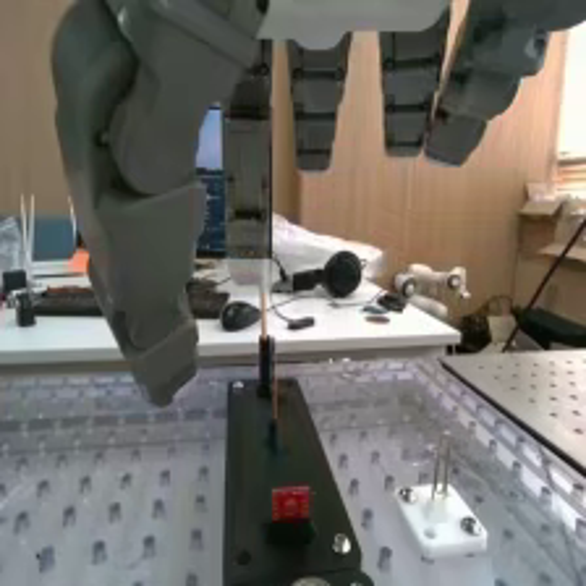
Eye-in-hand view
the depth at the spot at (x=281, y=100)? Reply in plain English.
The range from the camera to the spot at (x=281, y=100) is 2598mm.
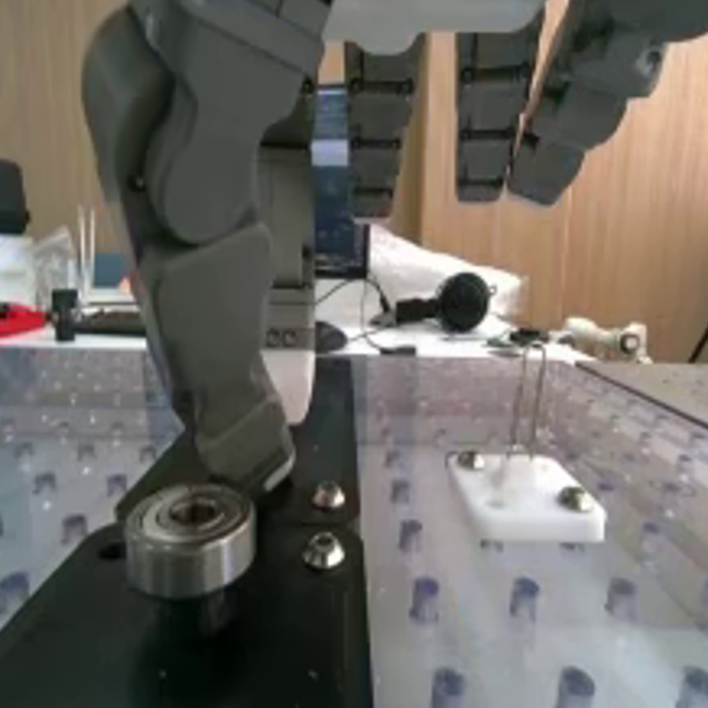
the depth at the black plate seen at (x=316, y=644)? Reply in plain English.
The range from the camera to the black plate seen at (x=316, y=644) is 82mm.
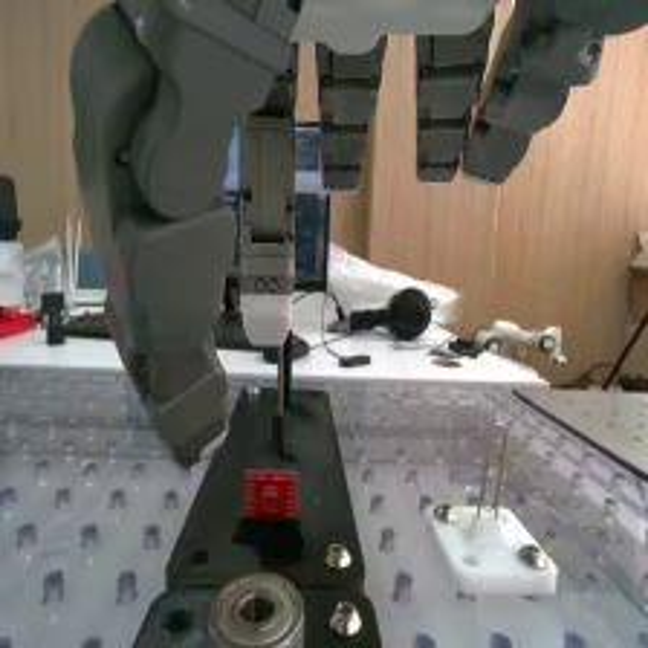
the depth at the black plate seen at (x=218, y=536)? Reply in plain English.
The range from the camera to the black plate seen at (x=218, y=536) is 152mm.
